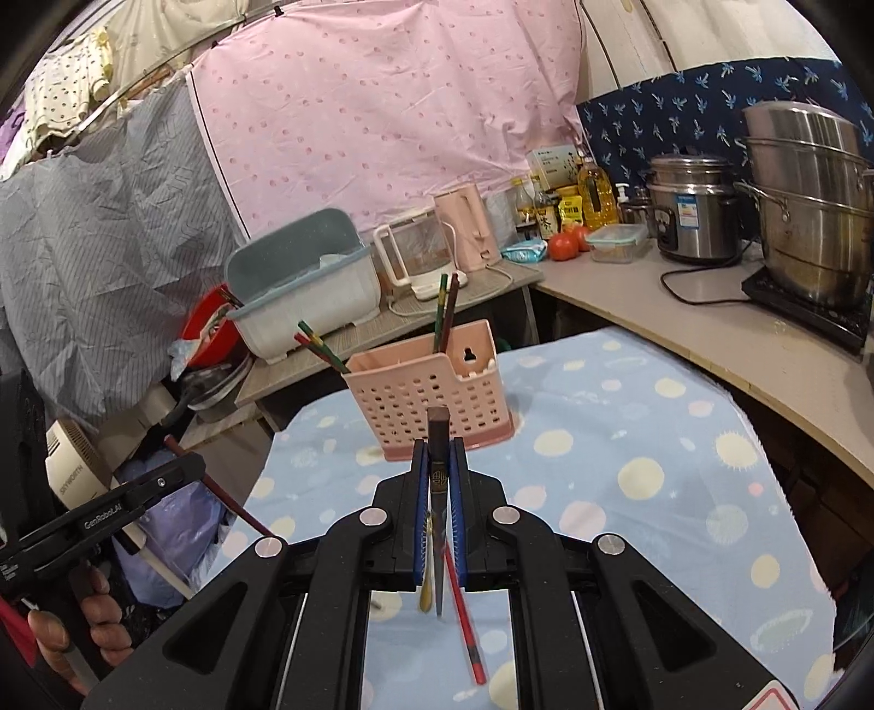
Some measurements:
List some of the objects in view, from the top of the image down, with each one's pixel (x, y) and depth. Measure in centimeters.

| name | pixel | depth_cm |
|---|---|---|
| silver rice cooker | [694, 197] | 50.6 |
| cooking oil bottle | [600, 209] | 84.6 |
| red tomato | [579, 232] | 87.5 |
| clear plastic food container | [610, 243] | 71.1 |
| red tomato | [562, 246] | 85.5 |
| pink electric kettle | [474, 246] | 90.3 |
| glass kettle | [414, 250] | 99.3 |
| pink plastic utensil holder | [394, 386] | 39.8 |
| red chopstick | [471, 644] | 21.1 |

